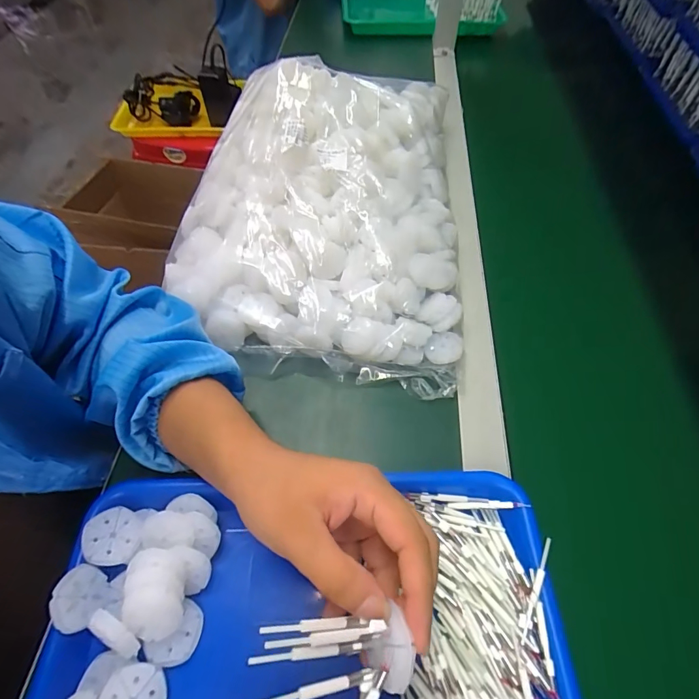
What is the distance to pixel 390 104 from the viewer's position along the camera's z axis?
1.741 ft

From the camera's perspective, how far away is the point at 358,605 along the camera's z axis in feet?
0.690

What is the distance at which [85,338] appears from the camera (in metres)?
0.323

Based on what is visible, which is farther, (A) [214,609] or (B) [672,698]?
(B) [672,698]

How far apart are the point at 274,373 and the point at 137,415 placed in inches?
5.41

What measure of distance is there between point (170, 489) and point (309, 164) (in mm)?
366

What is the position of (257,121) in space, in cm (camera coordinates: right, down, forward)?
(-11.2, -27.6, 49.8)

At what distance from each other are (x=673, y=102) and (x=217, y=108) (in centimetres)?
88.1

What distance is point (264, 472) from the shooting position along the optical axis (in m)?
0.251

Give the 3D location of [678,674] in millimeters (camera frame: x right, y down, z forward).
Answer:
(458, 452, 574)

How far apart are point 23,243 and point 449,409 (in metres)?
0.362

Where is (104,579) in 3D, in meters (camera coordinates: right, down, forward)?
(-0.174, 0.163, 0.292)

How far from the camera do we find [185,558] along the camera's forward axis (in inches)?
11.26

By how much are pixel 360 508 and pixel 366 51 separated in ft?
3.076

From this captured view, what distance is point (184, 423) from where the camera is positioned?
0.988 feet

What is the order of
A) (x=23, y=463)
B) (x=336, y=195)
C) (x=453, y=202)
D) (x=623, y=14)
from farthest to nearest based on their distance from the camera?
(x=623, y=14) > (x=453, y=202) > (x=336, y=195) > (x=23, y=463)

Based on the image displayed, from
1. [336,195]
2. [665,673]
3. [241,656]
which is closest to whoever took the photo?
[241,656]

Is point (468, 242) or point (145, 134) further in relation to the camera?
point (145, 134)

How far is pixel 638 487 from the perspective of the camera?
688 millimetres

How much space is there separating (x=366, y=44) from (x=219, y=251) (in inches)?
26.60

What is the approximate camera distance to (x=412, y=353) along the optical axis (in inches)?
15.47

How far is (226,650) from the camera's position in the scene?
282mm

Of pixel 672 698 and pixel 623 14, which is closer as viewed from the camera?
pixel 672 698
